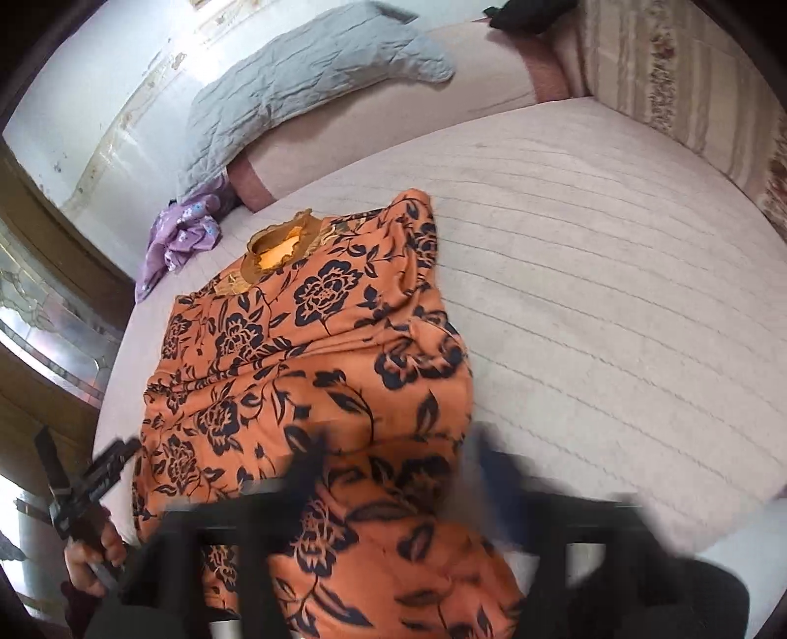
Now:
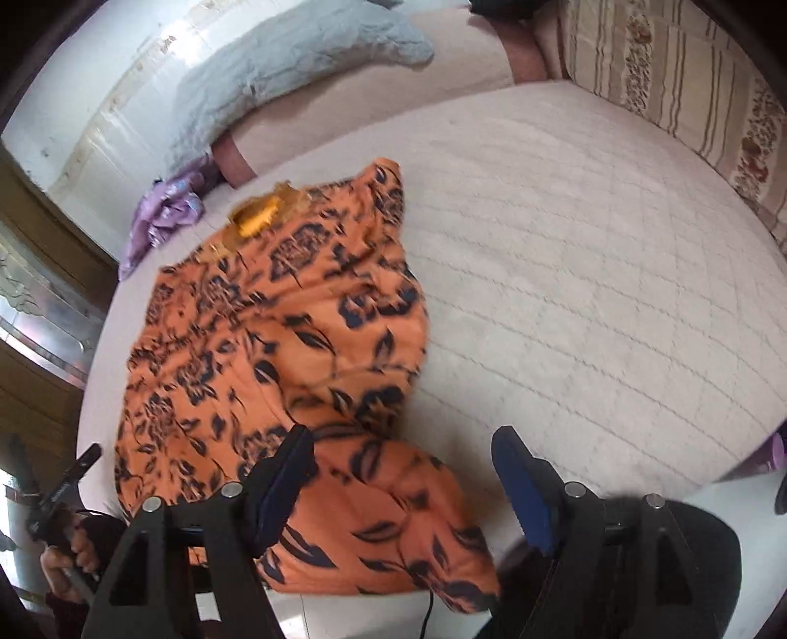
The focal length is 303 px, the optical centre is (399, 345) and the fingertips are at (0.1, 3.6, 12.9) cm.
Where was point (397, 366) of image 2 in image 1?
[441, 434]
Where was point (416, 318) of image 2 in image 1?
[462, 381]
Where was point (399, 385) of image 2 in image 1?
[443, 454]
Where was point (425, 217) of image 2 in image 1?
[461, 256]
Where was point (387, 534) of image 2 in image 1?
[428, 600]
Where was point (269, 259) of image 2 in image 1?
[293, 299]
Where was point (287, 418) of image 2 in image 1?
[323, 489]
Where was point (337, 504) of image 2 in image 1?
[378, 572]
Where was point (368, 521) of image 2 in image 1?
[409, 588]
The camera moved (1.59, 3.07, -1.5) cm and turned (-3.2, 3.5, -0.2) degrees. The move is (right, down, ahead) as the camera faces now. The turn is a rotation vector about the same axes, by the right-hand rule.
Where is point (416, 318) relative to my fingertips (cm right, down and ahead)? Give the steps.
In image 1: (462, 381)
Lens distortion: small
Corrected for the turn = (462, 381) rotated by (3.2, -3.5, 0.2) degrees = (443, 364)
Disparity in y = 364 - 318 = 46 px
Pixels from centre = 364 - 345 = 19 px
Depth = (focal length * move down - pixels from centre * move ahead) / disparity = (303 * 3.07 - 19 * (-1.5)) / 46 = (930.21 - (-28.5)) / 46 = 958.71 / 46 = 20.8 cm
Right of the camera = (x - centre x) * depth / focal length = (416 - 399) * 20.8 / 303 = 1.2 cm
Down from the camera = (y - centre y) * depth / focal length = (318 - 345) * 20.8 / 303 = -1.9 cm
From the fingertips = (right, down, depth) - fingertips = (1.2, -1.9, 20.8) - (0.1, 3.6, 12.9) = (1.1, -5.5, 7.9) cm
Would closing now pinch that exact spot? no
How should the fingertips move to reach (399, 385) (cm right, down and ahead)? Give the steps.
In image 1: (443, 454)
Lens distortion: too large to triangulate
Depth ~ 19.4 cm
Right of the camera = (x - centre x) * depth / focal length = (399 - 399) * 19.4 / 303 = 0.0 cm
Down from the camera = (y - centre y) * depth / focal length = (385 - 345) * 19.4 / 303 = 2.6 cm
From the fingertips = (right, down, depth) - fingertips = (0.0, 2.6, 19.4) - (0.1, 3.6, 12.9) = (-0.1, -1.0, 6.5) cm
Would closing now pinch that exact spot? no
